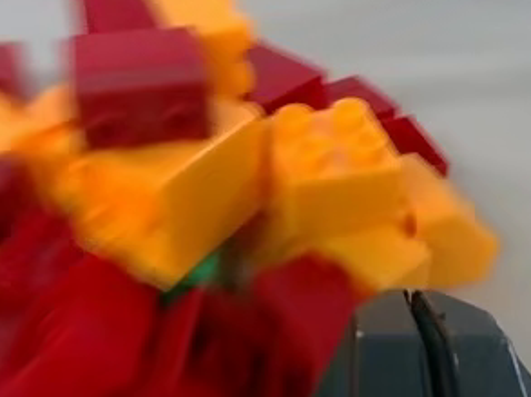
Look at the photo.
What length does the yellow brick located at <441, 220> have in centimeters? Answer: 3.9 centimetres
